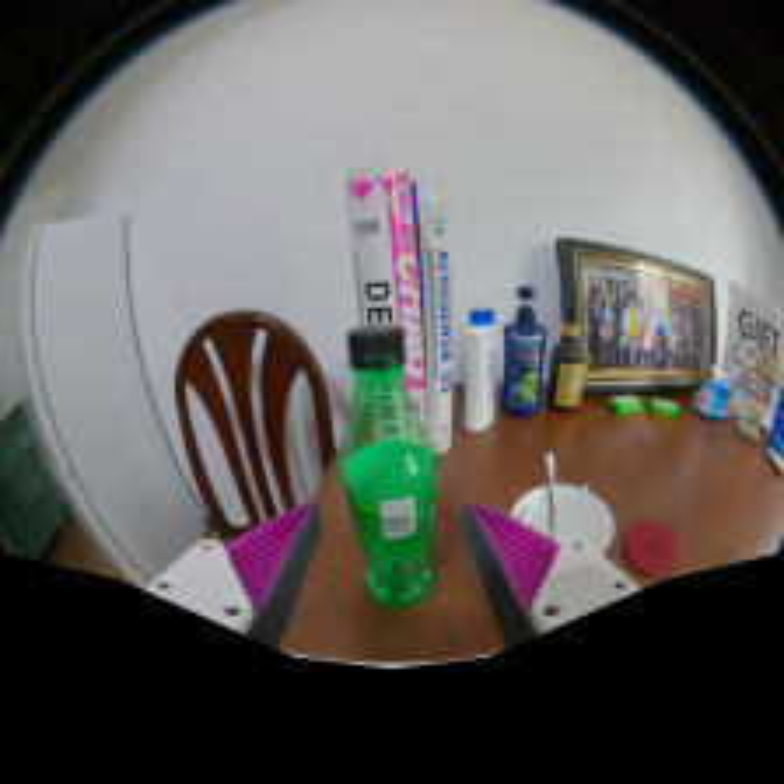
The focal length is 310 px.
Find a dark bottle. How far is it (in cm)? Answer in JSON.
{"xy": [568, 362], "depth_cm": 50.7}
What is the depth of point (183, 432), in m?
0.65
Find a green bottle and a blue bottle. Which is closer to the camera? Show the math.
Green bottle: at (386, 460), depth ≈ 16.5 cm
Blue bottle: at (523, 337), depth ≈ 49.1 cm
Comparison: 16.5 < 49.1
Closer to the camera: green bottle
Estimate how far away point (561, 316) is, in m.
0.63
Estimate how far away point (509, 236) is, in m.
0.58
